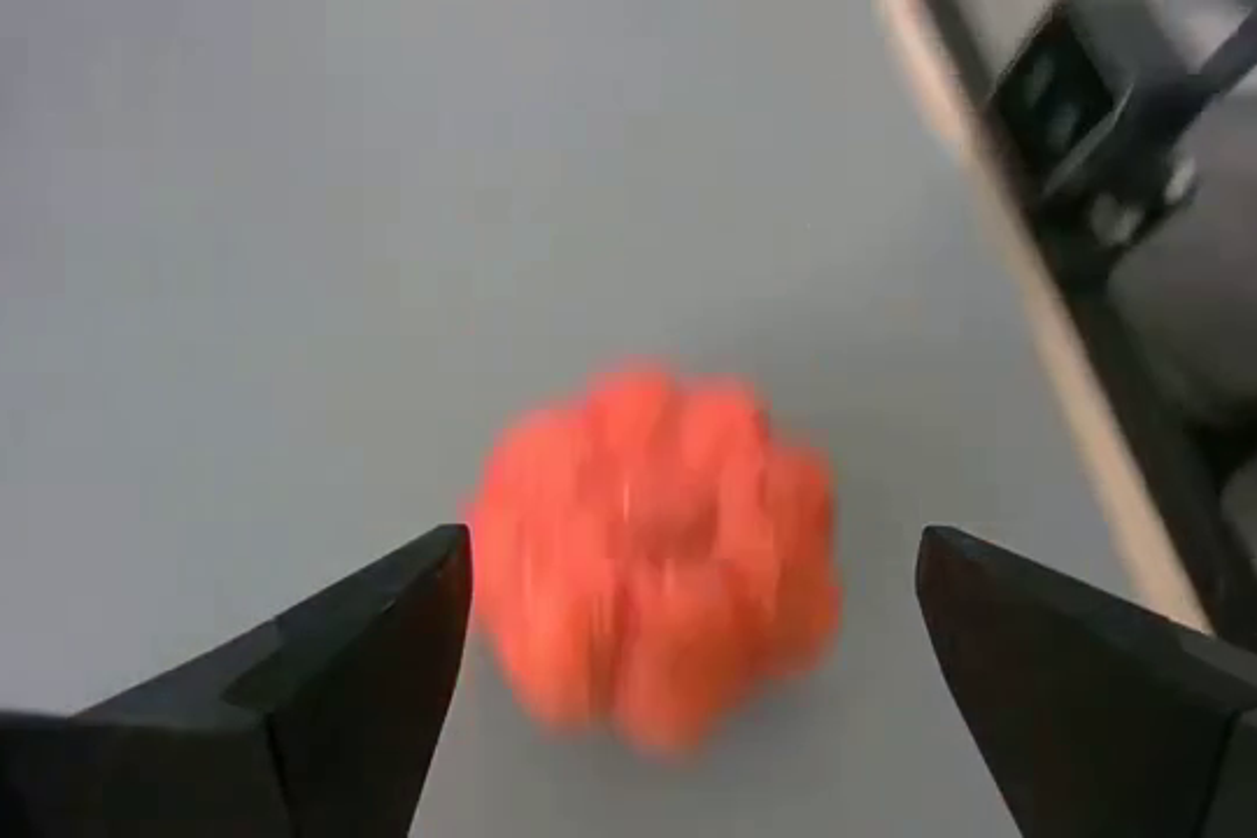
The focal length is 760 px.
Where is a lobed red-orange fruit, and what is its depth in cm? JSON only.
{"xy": [655, 580], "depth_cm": 13.5}
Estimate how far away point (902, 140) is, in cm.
26.2
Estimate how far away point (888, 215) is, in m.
0.25
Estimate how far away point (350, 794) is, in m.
0.07
